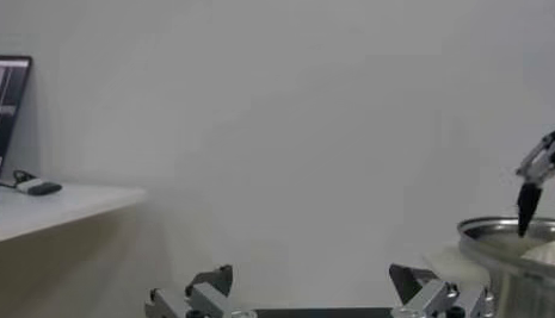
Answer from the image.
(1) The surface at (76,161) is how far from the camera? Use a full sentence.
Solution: The surface at (76,161) lies at roughly 745 millimeters from the camera.
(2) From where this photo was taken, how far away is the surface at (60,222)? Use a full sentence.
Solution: In camera coordinates, the surface at (60,222) has a depth of 477 millimeters.
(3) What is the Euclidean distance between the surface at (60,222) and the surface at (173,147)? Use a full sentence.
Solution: The vector from the surface at (60,222) to the surface at (173,147) has a length of 274 millimeters.
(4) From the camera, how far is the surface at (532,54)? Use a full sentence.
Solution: The distance from the camera to the surface at (532,54) is 638 millimeters.
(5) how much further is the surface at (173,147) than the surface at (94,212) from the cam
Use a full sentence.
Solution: The difference in camera distance, the surface at (173,147) minus the surface at (94,212), is 176 millimeters.
